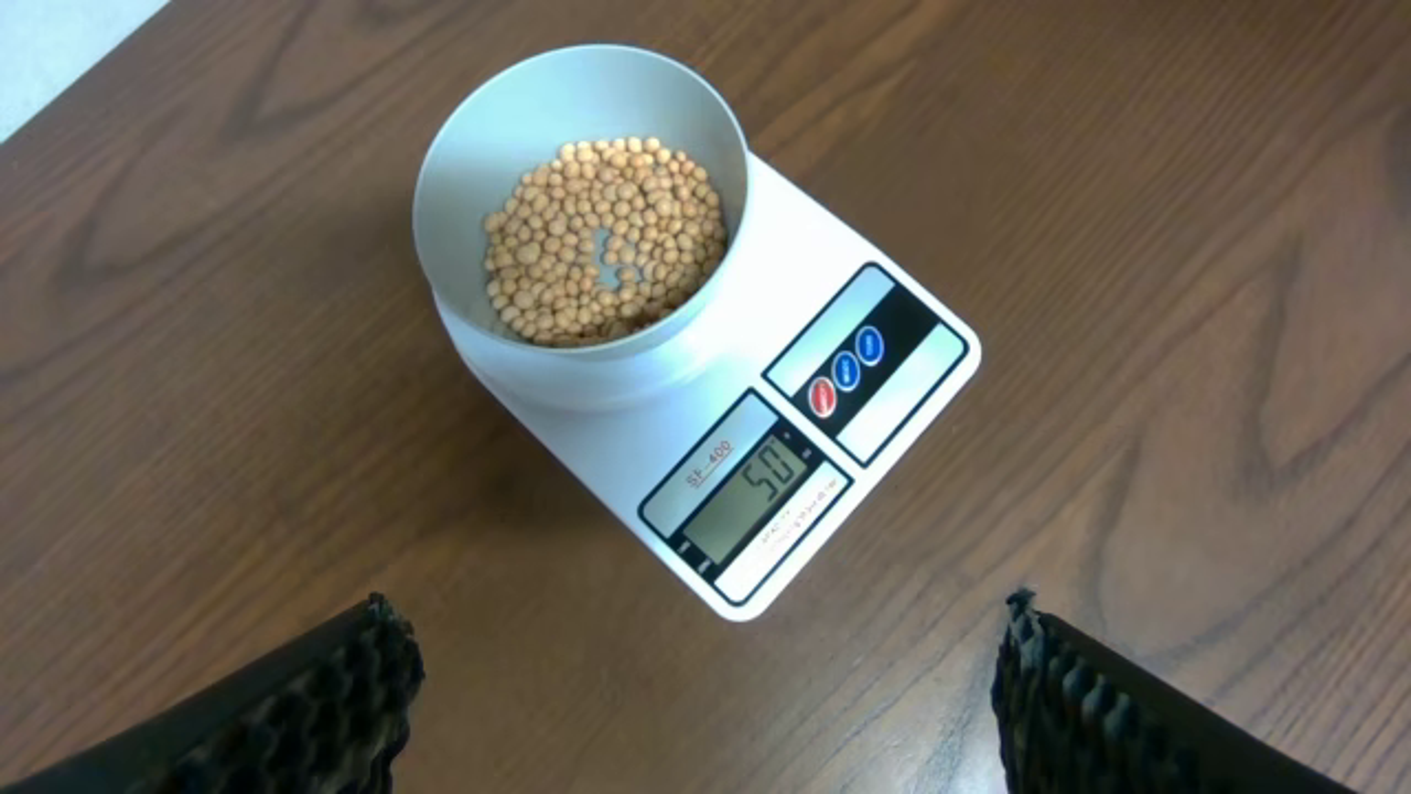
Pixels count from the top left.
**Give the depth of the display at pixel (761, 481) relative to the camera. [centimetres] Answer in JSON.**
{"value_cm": 28.1}

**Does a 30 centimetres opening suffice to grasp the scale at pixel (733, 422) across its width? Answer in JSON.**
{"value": true}

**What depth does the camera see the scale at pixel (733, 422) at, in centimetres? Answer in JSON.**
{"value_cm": 28.5}

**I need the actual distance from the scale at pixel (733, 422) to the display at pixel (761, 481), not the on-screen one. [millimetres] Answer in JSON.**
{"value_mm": 26}

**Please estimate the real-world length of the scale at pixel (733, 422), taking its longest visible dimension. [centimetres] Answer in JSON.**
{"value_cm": 21.4}

